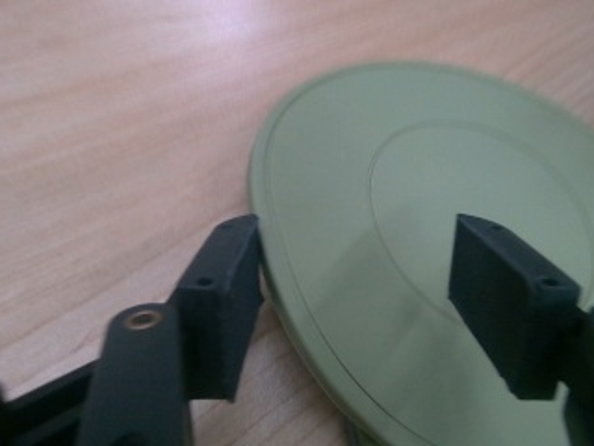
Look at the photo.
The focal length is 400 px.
Tell me: the surface at (270, 125) or the surface at (485, 268), which is nearer the camera?
Answer: the surface at (485, 268)
Say the depth of the surface at (403, 303). A rough figure will do. Say it as you would aloud.
Answer: ninety-seven millimetres
Quick one: the surface at (322, 25) or the surface at (444, 259), which is farther out from the camera?
Answer: the surface at (322, 25)
